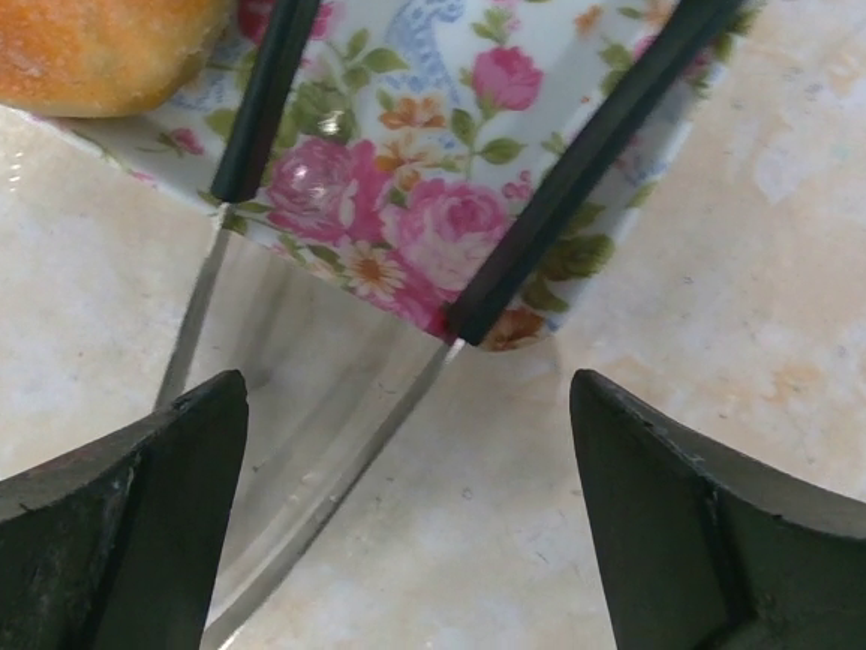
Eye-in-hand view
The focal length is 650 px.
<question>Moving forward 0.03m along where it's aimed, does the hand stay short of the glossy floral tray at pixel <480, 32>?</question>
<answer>yes</answer>
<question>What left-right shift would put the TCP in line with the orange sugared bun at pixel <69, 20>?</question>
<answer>left 0.054m</answer>
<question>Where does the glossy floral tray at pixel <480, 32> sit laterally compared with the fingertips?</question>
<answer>right 0.016m</answer>
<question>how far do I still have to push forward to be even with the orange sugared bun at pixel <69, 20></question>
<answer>roughly 0.021m</answer>
